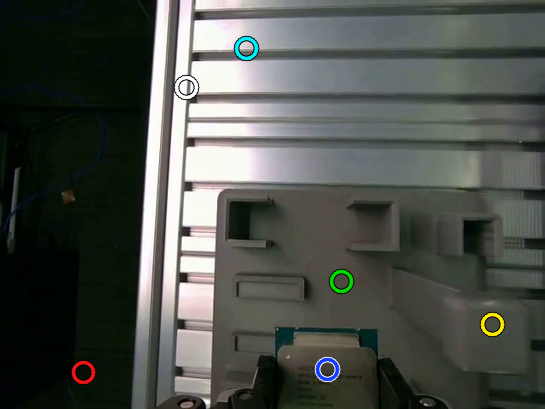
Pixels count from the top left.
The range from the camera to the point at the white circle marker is 0.301 m.
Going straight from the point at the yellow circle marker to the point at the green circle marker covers 0.144 m.
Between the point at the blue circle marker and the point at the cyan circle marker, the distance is 0.271 m.
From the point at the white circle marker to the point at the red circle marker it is 1.140 m.
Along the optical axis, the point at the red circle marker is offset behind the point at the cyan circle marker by 0.779 m.
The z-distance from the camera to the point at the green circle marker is 0.271 m.
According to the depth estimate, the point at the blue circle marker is 0.120 m from the camera.
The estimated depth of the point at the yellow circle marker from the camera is 0.131 m.
